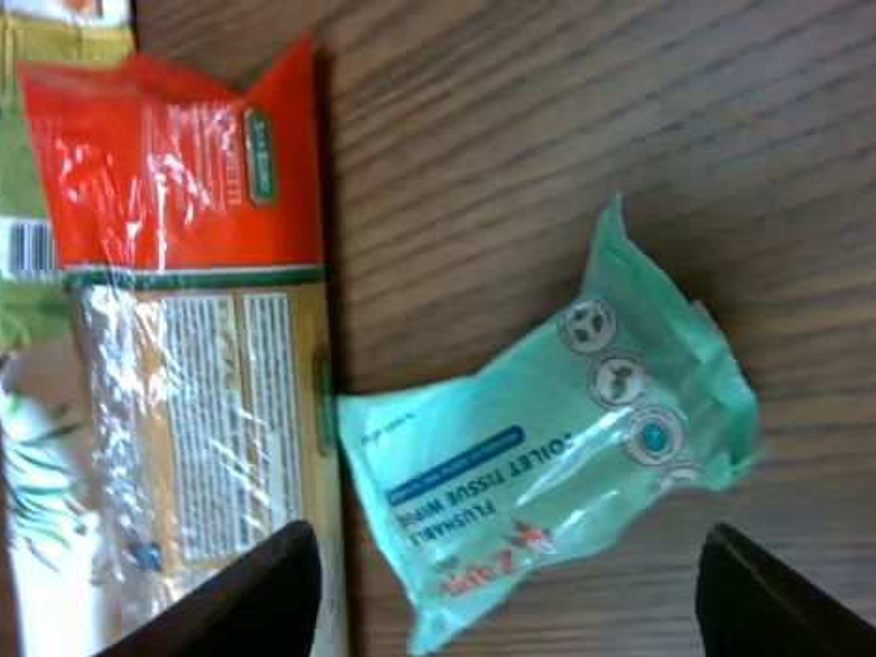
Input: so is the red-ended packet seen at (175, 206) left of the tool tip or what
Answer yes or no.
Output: yes
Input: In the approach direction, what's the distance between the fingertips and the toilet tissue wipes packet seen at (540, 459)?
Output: 5.1 cm
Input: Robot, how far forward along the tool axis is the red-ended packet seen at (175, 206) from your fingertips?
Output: 8.2 cm
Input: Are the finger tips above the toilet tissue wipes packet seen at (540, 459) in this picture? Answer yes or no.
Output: no
